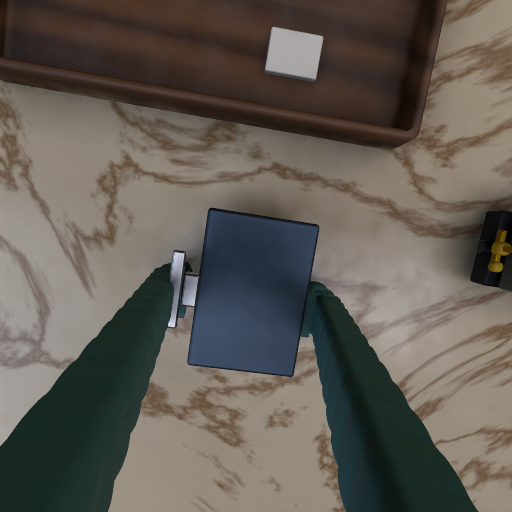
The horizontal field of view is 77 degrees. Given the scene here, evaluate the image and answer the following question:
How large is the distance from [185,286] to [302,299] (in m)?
0.094

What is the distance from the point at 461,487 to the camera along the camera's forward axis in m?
0.076

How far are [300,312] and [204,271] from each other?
8.5 cm

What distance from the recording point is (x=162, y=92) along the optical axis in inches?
10.73

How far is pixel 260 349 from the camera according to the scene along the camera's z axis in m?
0.262

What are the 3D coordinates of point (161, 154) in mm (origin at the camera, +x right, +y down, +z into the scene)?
(-96, -103, 325)

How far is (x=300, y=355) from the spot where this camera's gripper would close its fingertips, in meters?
0.105

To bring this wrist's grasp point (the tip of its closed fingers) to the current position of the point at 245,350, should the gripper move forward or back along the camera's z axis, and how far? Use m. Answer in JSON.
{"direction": "back", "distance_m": 0.039}

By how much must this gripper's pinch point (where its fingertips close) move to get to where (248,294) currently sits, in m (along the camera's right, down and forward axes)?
(0.004, -0.007, -0.045)

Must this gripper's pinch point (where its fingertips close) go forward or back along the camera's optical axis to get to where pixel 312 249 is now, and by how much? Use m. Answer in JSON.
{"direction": "back", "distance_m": 0.046}

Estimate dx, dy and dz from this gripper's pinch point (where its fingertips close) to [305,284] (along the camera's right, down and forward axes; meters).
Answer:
(0.050, -0.015, -0.043)

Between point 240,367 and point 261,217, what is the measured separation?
0.124m

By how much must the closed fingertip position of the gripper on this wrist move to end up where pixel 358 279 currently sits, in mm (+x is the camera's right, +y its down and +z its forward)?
(120, -13, 42)

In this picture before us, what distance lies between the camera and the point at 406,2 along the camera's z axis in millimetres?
306

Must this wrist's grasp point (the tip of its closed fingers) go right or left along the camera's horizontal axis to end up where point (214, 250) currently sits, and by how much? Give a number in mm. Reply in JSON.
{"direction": "left", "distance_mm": 23}

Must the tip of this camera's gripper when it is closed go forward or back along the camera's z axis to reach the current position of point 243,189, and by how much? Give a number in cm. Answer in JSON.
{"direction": "forward", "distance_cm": 3.0}

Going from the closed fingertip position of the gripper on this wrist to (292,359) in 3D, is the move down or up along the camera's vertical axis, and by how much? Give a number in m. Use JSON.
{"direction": "down", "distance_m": 0.048}

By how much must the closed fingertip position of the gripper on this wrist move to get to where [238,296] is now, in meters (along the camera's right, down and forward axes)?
(-0.004, -0.006, -0.045)

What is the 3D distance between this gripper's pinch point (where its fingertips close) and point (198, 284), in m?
0.069

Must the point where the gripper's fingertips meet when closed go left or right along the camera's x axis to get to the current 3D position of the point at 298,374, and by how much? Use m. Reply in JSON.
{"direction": "right", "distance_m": 0.057}
